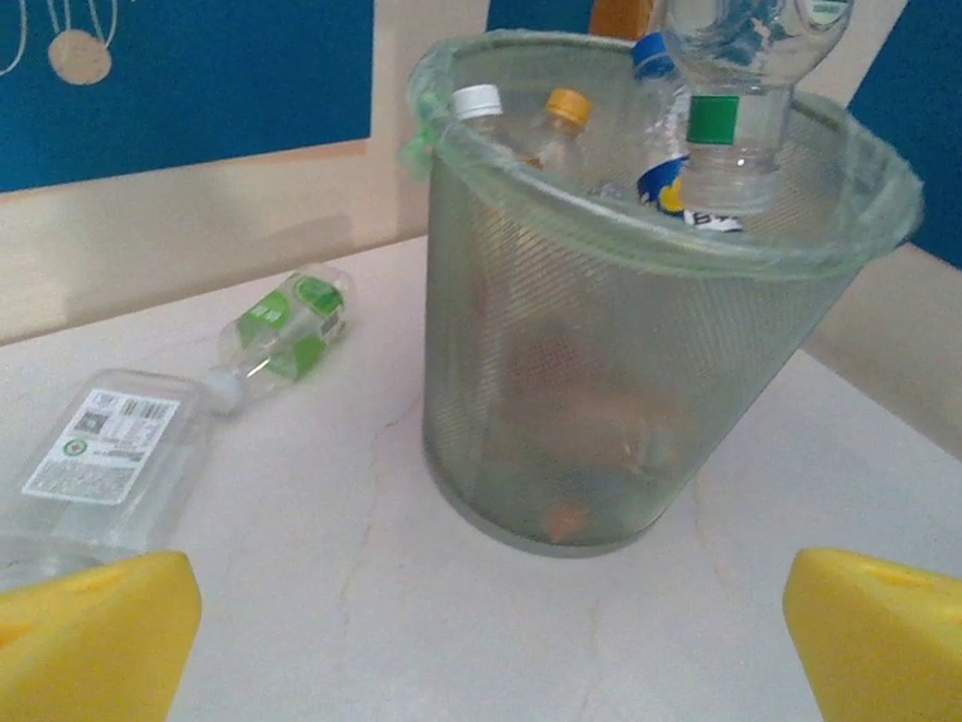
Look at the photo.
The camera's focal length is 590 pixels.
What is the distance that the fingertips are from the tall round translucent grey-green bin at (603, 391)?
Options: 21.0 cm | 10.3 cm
21.0 cm

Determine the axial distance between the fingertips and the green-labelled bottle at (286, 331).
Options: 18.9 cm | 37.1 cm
37.1 cm

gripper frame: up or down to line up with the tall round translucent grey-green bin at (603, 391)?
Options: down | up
down

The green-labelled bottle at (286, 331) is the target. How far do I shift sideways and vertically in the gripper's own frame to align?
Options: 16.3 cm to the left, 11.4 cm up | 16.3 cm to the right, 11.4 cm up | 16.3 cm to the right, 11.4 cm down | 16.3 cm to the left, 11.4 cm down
16.3 cm to the left, 11.4 cm down

